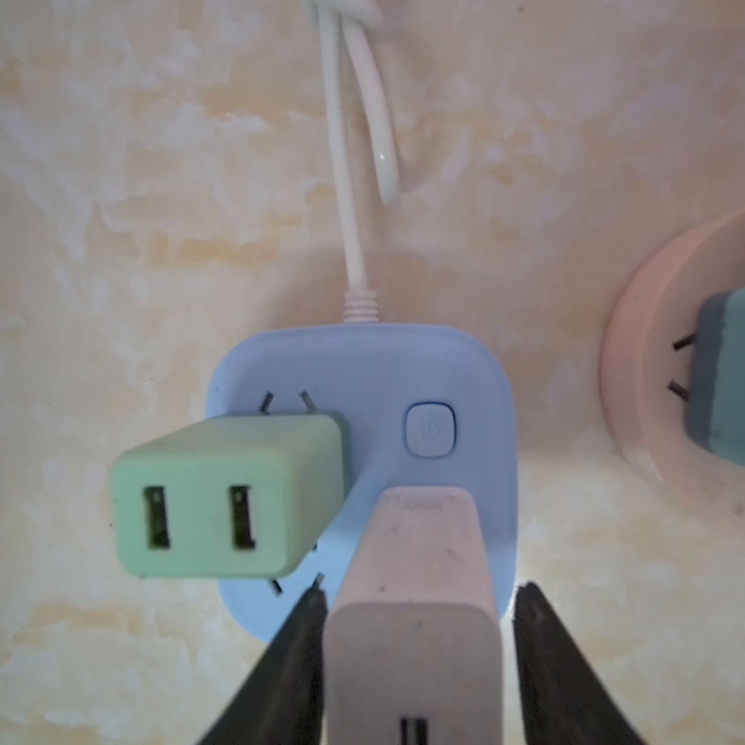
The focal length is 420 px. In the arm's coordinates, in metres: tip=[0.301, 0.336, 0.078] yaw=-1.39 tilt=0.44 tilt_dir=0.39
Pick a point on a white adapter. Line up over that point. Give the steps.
White adapter: at (389, 678)
Where the gripper would land: (416, 612)
Offset right in the picture ~ -0.002 m
Offset up in the picture ~ 0.003 m
Picture right, in the arm's axes = (cos(yaw), sin(yaw)) = (cos(-1.39), sin(-1.39)) = (0.180, -0.984)
Picture up, in the arm's axes = (-sin(yaw), cos(yaw)) = (0.984, 0.180)
Move = offset right * picture right + offset up * picture up = -0.002 * (0.180, -0.984) + 0.003 * (0.984, 0.180) = (0.003, 0.003) m
Goal = tip + move = (0.301, 0.336) + (0.003, 0.003) = (0.304, 0.339) m
Length of the move = sqrt(0.003**2 + 0.003**2) = 0.004 m
Lined up to begin with (within 0.02 m)? 0.004 < 0.02, so yes
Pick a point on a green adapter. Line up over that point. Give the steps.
Green adapter: at (228, 495)
Where the gripper would land: (416, 612)
Offset right in the picture ~ -0.036 m
Offset up in the picture ~ 0.029 m
Picture right, in the arm's axes = (cos(yaw), sin(yaw)) = (cos(-1.39), sin(-1.39)) = (0.180, -0.984)
Picture up, in the arm's axes = (-sin(yaw), cos(yaw)) = (0.984, 0.180)
Move = offset right * picture right + offset up * picture up = -0.036 * (0.180, -0.984) + 0.029 * (0.984, 0.180) = (0.022, 0.041) m
Goal = tip + move = (0.301, 0.336) + (0.022, 0.041) = (0.323, 0.377) m
Length of the move = sqrt(0.022**2 + 0.041**2) = 0.047 m
Lined up to begin with (within 0.02 m)? 0.047 >= 0.02, so no
